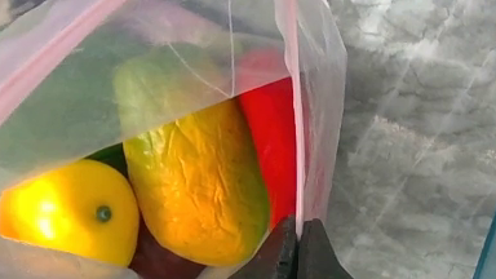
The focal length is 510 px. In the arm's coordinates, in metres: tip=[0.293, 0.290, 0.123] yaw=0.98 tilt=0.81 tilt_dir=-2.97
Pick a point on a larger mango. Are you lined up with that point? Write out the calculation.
Larger mango: pixel (195, 176)
Spot straight below the gripper: (450, 147)
Offset right in the image ≈ -0.073 m
Offset up in the image ≈ -0.004 m
Image right, in the arm's axes = (cos(yaw), sin(yaw)) = (cos(0.98), sin(0.98)) = (0.557, 0.830)
Image up, in the arm's axes = (-sin(yaw), cos(yaw)) = (-0.830, 0.557)
Move = offset right * image right + offset up * image up = -0.073 * (0.557, 0.830) + (-0.004) * (-0.830, 0.557) = (-0.037, -0.063) m
Target = tip + move = (0.293, 0.290) + (-0.037, -0.063) = (0.256, 0.227) m
Length of the move = sqrt((-0.037)^2 + (-0.063)^2) = 0.073 m
Lined up (within 0.02 m)? 0.073 >= 0.02, so no
